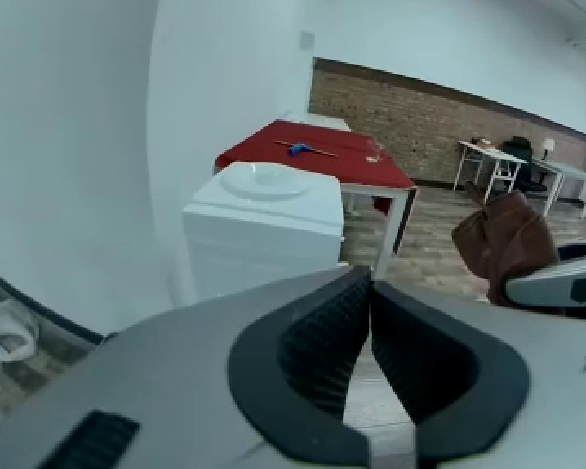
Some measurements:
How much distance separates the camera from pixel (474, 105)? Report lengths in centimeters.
The camera is 225.9 centimeters from pixel (474, 105).
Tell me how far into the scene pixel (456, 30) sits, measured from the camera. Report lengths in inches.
That's 69.3 inches.
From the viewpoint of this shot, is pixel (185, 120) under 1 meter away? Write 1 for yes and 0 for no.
1
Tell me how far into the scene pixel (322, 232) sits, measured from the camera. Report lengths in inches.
It's 16.5 inches away.
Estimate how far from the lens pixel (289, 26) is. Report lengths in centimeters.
149.8 centimeters.
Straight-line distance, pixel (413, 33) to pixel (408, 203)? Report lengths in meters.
That's roughly 2.442 meters.
